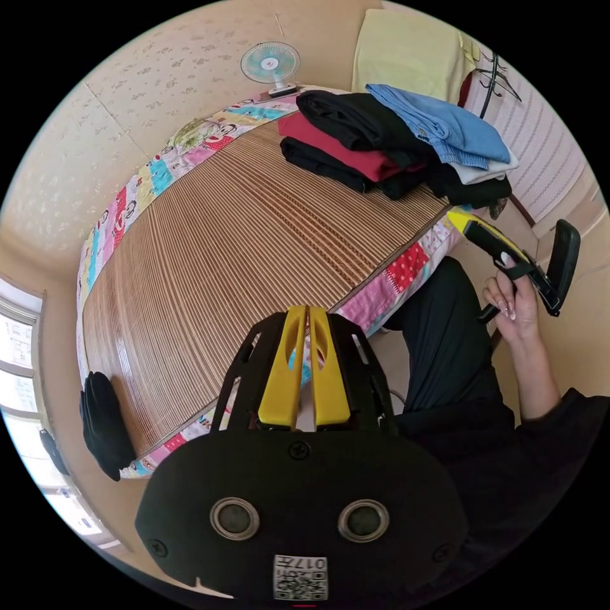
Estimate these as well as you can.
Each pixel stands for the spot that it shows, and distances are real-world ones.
Straight-line distance, the point at x=332, y=250 to the point at x=291, y=250: 8.6 centimeters.
The camera sees the point at x=346, y=154 at a depth of 29.3 centimeters.
Checking the point at x=332, y=250 against the point at x=174, y=253, the one with less depth is the point at x=332, y=250.
The range from the camera to the point at x=291, y=250 is 36.9 centimeters.
The z-distance from the camera to the point at x=367, y=309 is 32.7 centimeters.
The direct distance between the point at x=287, y=268 and the point at x=367, y=309 works out to 17.9 centimeters.
Measured from the camera, the point at x=159, y=322 is 37.9 centimeters away.
